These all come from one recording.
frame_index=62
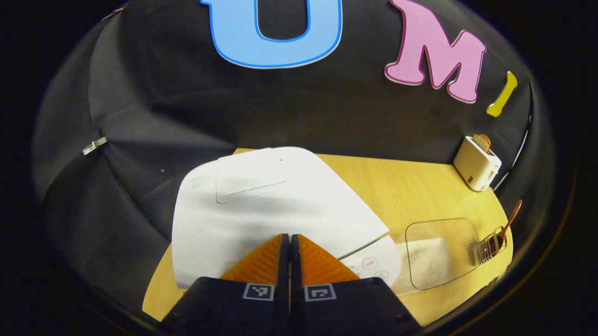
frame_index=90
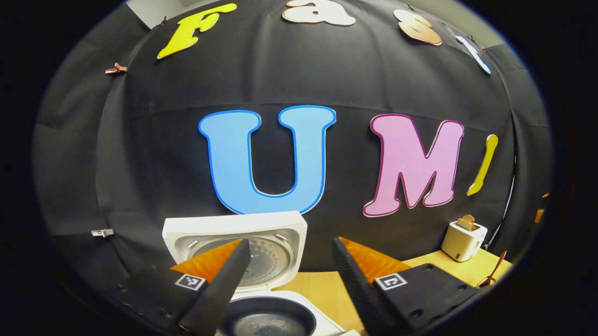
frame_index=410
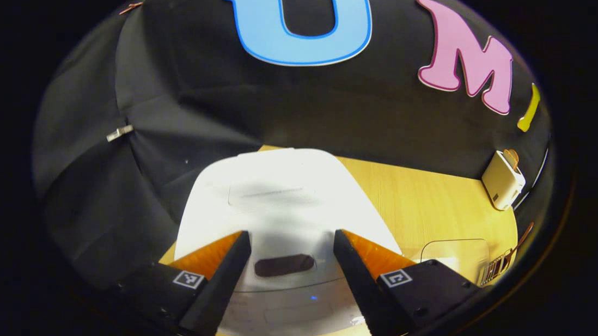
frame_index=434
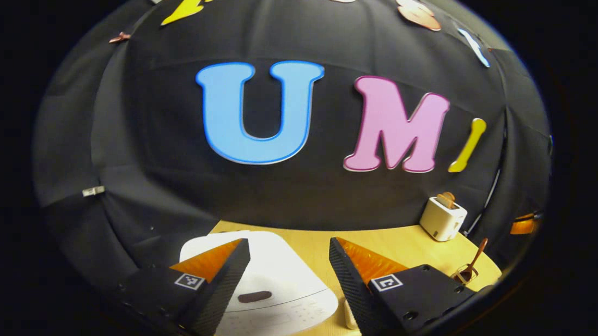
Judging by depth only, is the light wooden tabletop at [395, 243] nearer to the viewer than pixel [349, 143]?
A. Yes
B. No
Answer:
B
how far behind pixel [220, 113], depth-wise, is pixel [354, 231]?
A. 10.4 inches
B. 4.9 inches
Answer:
A
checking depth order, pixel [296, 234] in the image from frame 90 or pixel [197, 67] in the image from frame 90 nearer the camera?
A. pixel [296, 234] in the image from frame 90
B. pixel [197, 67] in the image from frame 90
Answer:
A
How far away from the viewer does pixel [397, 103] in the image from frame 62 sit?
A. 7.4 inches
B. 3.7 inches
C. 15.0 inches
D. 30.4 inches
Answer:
C
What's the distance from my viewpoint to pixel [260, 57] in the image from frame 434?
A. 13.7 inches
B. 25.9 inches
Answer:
A
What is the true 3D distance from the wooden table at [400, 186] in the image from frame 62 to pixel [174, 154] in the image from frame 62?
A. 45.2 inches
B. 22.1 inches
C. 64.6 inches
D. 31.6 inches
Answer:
D
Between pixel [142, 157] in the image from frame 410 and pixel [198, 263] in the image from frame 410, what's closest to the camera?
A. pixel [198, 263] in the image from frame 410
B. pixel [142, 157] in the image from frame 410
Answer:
A
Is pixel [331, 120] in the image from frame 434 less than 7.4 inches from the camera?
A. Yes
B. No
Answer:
B
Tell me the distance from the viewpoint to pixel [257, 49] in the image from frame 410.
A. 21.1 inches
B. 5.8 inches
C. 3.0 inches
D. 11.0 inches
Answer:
D
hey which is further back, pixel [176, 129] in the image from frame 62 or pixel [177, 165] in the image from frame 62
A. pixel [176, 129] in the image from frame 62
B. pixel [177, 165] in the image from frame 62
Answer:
B
